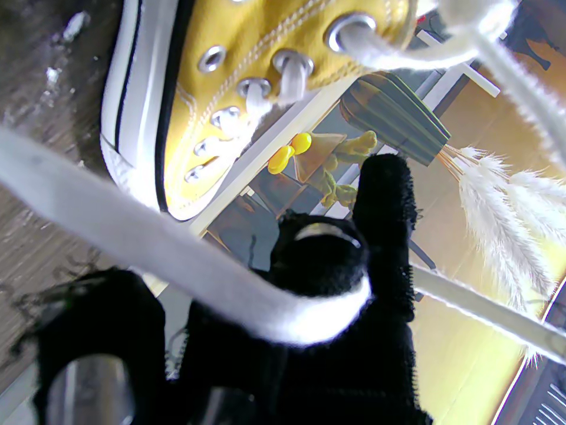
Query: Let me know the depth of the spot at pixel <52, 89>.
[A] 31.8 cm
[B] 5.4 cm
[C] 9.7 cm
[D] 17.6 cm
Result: C
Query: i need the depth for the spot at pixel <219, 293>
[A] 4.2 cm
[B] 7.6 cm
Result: B
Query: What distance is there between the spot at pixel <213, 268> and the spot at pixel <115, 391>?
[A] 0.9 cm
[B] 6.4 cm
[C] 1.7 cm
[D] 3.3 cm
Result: D
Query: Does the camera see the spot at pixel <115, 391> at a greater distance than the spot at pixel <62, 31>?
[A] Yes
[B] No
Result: B
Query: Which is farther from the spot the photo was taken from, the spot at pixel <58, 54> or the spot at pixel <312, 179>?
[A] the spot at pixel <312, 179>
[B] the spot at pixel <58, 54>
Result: A
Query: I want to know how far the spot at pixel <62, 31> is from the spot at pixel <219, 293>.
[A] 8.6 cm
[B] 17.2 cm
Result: A
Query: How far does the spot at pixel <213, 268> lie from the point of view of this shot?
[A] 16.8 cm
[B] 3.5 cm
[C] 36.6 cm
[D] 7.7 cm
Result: D
